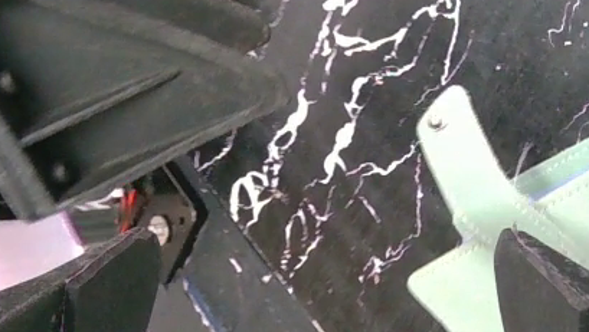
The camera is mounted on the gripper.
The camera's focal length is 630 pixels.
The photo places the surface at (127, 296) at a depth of thirteen centimetres.
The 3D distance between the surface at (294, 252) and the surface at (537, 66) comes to sixteen centimetres.
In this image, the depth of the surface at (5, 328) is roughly nine centimetres.
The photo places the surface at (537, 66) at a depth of twenty-three centimetres.
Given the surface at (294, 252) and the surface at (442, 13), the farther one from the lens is the surface at (294, 252).
